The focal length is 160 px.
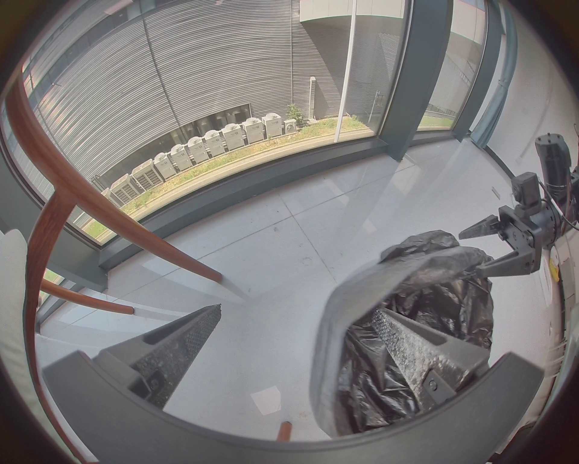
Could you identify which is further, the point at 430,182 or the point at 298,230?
the point at 430,182

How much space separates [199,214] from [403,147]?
94.6 cm

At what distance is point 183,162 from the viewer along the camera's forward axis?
426 millimetres

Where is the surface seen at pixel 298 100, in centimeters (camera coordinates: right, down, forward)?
(3.3, -44.6, 43.6)

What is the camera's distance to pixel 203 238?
471 millimetres

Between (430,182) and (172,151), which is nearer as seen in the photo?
(172,151)

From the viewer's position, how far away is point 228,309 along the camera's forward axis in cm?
36.8

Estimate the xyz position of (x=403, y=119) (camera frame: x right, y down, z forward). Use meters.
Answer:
(0.530, -0.521, 0.524)

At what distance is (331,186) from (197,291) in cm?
57.4

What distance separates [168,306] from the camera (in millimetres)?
362

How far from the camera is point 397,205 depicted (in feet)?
1.731

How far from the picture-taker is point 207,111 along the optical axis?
1.138 feet

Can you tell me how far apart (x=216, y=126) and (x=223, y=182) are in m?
0.196

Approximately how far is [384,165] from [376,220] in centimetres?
36.3

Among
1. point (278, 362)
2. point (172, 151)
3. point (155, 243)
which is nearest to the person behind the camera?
point (155, 243)

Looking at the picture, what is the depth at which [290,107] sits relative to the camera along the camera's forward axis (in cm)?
44.5

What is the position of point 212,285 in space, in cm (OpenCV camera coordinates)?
(-21.5, 14.9, 39.7)

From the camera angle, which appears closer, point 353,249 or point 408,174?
point 353,249

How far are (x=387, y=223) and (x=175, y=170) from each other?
2.422 ft

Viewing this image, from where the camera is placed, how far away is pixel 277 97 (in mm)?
401

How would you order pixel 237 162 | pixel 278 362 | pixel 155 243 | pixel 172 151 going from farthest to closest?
pixel 237 162, pixel 172 151, pixel 278 362, pixel 155 243

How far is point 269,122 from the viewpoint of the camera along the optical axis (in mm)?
461

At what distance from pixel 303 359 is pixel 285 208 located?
17.25 inches
